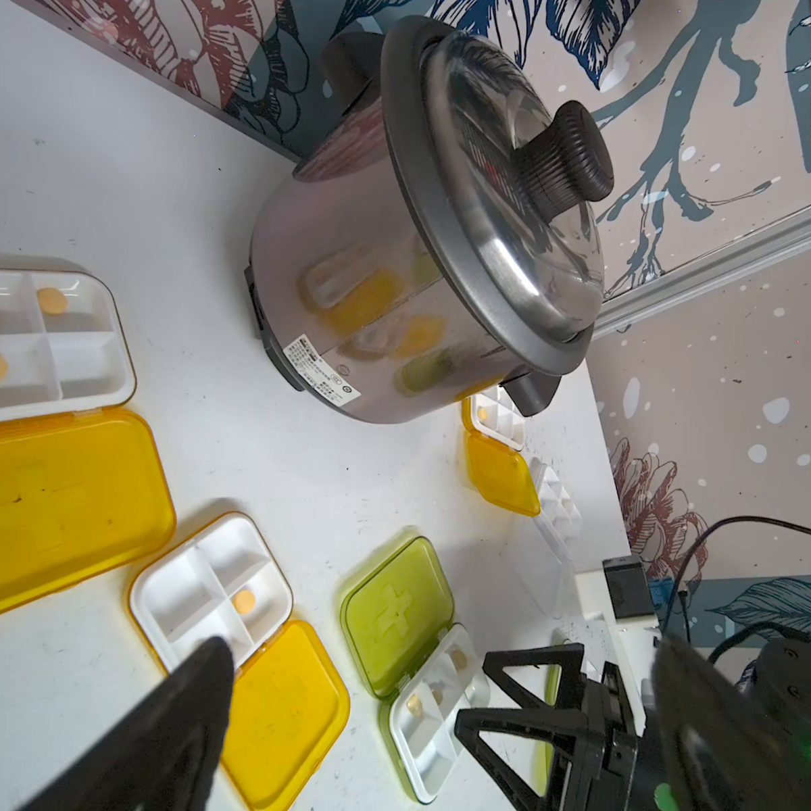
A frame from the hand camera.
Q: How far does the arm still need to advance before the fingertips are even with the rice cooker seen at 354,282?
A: 176 millimeters.
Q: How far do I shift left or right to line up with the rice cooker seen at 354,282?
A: Left: 45 millimeters.
